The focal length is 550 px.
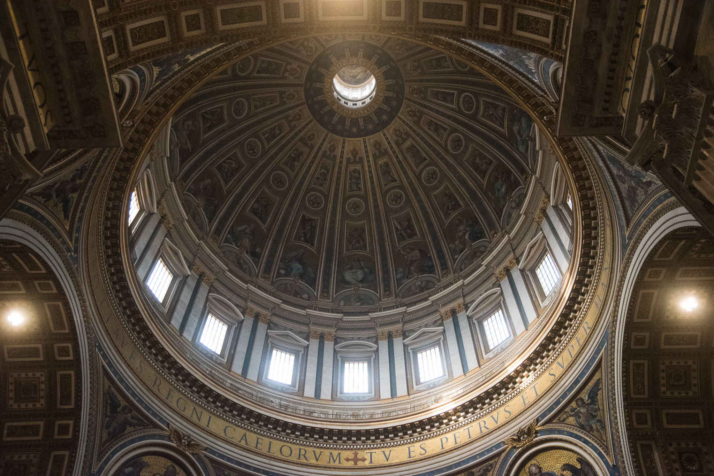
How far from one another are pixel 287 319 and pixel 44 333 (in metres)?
12.9

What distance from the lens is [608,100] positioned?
10.5 meters

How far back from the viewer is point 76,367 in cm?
1559

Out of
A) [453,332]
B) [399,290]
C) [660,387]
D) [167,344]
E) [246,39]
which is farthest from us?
[399,290]

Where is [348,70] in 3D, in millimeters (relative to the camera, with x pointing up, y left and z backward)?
(10802, 551, -35469)

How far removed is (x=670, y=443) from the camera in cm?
1515

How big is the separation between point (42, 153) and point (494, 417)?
15491 mm

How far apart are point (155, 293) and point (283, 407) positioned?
666 cm

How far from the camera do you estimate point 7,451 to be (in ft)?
50.5

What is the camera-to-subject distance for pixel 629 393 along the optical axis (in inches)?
606

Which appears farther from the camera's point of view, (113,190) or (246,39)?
(113,190)

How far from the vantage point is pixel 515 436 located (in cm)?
1730

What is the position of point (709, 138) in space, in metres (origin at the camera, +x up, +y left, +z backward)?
(1.43, -5.06, -7.88)

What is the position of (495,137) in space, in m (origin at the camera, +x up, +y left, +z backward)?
(5.28, -7.30, -28.88)

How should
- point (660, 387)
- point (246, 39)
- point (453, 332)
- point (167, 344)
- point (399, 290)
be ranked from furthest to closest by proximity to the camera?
point (399, 290)
point (453, 332)
point (167, 344)
point (660, 387)
point (246, 39)

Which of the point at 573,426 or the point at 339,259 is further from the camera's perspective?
the point at 339,259

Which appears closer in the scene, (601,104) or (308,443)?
(601,104)

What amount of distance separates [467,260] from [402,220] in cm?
545

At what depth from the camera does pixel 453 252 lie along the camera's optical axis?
3000 centimetres

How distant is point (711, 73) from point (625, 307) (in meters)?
8.91

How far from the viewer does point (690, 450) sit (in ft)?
49.8

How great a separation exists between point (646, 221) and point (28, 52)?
1401 centimetres

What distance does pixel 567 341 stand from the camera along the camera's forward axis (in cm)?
1767
